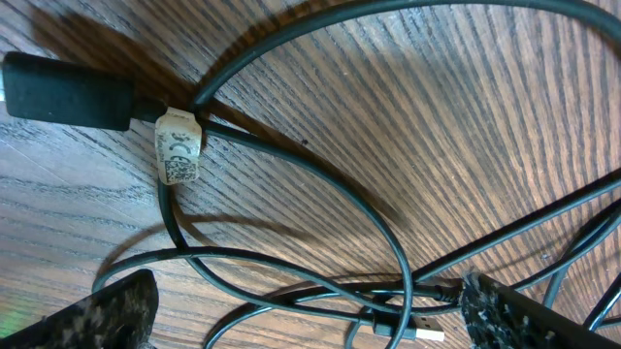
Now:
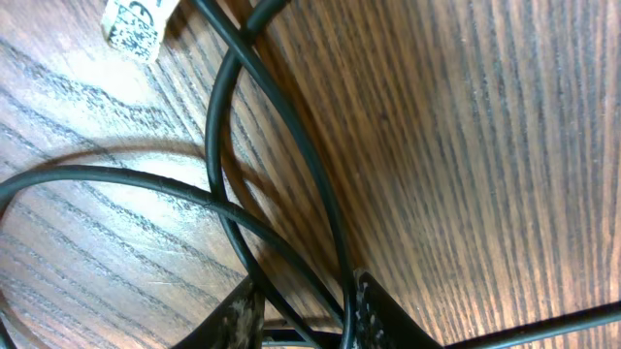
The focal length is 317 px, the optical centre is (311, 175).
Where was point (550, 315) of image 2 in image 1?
[493, 229]
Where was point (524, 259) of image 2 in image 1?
[457, 200]
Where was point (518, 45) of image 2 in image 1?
[391, 62]
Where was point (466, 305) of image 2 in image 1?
[423, 241]
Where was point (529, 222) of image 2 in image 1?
[451, 176]
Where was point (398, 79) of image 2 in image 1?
[304, 114]
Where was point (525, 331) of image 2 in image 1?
[476, 244]
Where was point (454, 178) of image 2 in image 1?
[378, 165]
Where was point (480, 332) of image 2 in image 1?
[442, 254]
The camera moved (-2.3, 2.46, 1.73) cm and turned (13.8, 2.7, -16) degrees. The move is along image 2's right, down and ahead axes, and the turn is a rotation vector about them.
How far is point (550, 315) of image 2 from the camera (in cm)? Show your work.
Match in image 1: (493, 229)
Lens distortion: small
With the camera's turn undone = (493, 229) rotated by (-13.8, -2.7, 16) degrees = (455, 360)
Parallax in x = 455 - 550 = -95 px
Pixels from centre = 455 - 311 = 144 px
Depth = (focal length × move right - pixels from centre × move ahead) / parallax = (317 × (-2.3) - 144 × 1.73) / (-95) = (-729.1 - 249.12) / (-95) = -978.22 / (-95) = 10.3 cm
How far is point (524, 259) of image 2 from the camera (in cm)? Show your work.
Match in image 1: (457, 200)
Lens distortion: small
With the camera's turn undone = (457, 200) rotated by (-13.8, -2.7, 16) degrees = (424, 318)
Parallax in x = 424 - 524 = -100 px
Pixels from centre = 424 - 311 = 113 px
Depth = (focal length × move right - pixels from centre × move ahead) / parallax = (317 × (-2.3) - 113 × 1.73) / (-100) = (-729.1 - 195.49) / (-100) = -924.59 / (-100) = 9.2 cm
